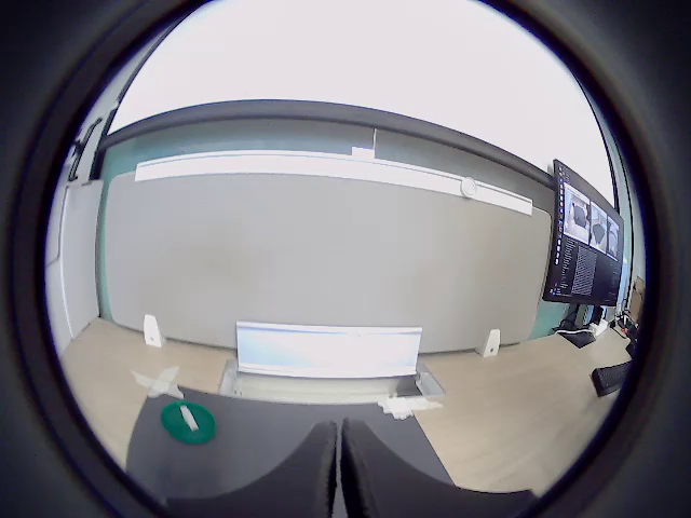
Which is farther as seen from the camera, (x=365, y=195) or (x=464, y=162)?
(x=464, y=162)

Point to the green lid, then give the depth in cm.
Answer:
(188, 424), 26.4 cm

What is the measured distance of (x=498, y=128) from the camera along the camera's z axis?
1.566 feet

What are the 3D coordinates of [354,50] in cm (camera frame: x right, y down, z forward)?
(1.1, -40.2, 40.2)

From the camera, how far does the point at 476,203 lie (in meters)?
0.488

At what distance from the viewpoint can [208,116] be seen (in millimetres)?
358

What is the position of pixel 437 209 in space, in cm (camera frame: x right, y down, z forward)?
(14.6, -9.5, 47.8)

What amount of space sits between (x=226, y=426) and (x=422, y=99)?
0.594 meters

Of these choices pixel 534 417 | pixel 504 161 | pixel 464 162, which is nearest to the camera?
pixel 534 417

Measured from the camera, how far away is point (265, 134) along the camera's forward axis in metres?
0.449

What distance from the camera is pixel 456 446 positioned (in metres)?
0.293

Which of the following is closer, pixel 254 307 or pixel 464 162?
pixel 254 307

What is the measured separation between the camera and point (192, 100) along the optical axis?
380 millimetres

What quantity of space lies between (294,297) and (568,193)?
2.208 ft

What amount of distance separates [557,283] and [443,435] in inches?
18.97

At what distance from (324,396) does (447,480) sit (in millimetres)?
267

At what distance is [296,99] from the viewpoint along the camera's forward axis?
38.2 centimetres

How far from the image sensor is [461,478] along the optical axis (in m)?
0.223
